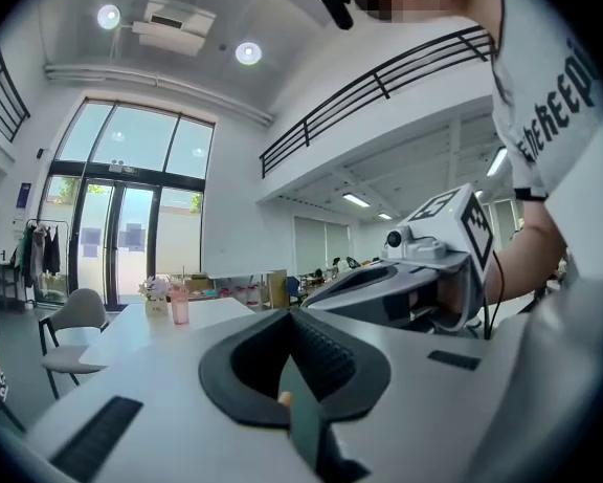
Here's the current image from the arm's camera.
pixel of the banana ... Not found
depth of point [156, 290] ... 1.9 feet
pixel of the table ... [159, 323]
point-to-point distance point [213, 177]–point [308, 99] ... 8.8 feet
